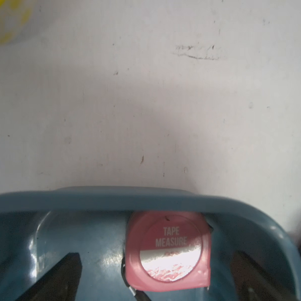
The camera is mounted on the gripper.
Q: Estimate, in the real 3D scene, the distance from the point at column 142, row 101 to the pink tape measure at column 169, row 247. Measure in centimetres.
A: 9.6 centimetres
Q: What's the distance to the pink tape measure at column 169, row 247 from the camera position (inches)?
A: 3.9 inches
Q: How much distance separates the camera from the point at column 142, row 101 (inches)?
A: 5.1 inches
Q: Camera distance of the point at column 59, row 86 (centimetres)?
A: 12.0 centimetres
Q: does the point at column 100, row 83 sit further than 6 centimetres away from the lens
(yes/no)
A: yes
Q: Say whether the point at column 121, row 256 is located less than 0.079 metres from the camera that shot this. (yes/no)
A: no
